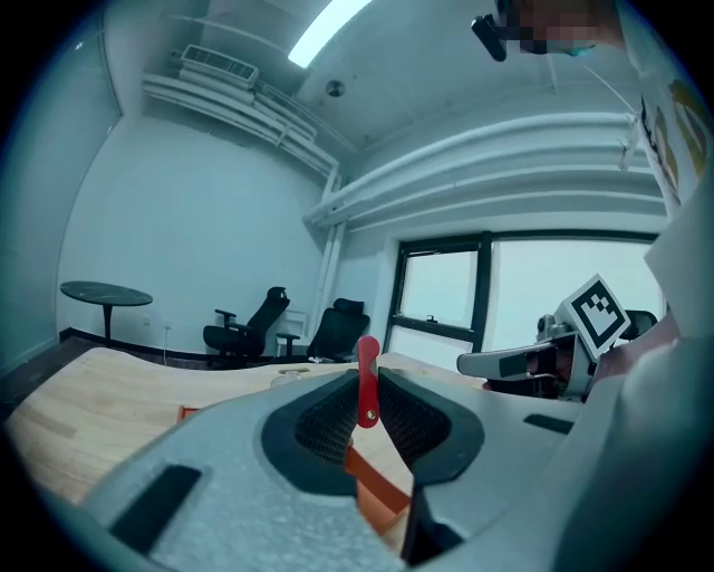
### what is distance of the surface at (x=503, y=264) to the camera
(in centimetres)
116.2 cm.

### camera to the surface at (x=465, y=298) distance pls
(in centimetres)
135.3 cm.

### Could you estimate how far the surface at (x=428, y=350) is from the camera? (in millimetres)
1483 mm.

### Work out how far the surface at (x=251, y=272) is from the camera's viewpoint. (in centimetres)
172.6 cm.

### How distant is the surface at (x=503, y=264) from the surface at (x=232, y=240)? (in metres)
2.650 m.

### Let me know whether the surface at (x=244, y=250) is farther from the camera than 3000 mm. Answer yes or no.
No.

